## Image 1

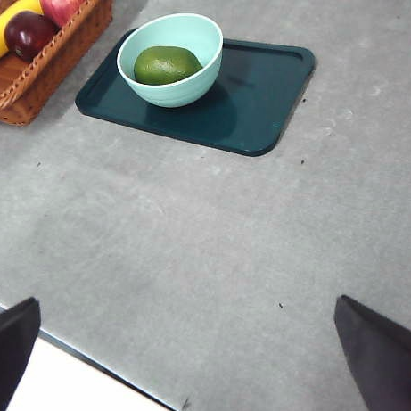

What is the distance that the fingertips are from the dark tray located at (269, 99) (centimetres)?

37.3 cm

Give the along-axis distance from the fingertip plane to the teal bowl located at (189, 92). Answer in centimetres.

34.4 cm

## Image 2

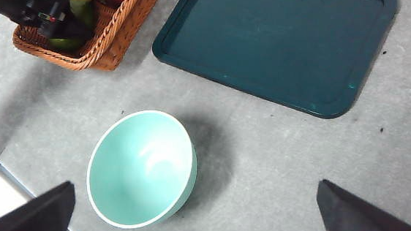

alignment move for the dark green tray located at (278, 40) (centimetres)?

Right by 9.7 cm, then up by 1.0 cm

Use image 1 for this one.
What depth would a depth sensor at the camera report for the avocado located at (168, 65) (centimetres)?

44.2 cm

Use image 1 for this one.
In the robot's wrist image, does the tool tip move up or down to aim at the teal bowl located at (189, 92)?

Up

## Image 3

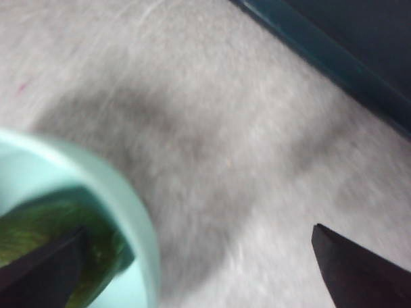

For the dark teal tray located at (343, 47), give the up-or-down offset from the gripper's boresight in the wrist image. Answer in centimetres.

Up by 7.0 cm

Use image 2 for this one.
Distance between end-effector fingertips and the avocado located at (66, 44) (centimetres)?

43.0 cm

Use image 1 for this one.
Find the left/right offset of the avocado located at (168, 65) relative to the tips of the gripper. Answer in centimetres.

Left by 2.0 cm

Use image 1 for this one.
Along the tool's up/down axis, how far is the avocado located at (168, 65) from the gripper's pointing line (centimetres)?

Up by 6.3 cm

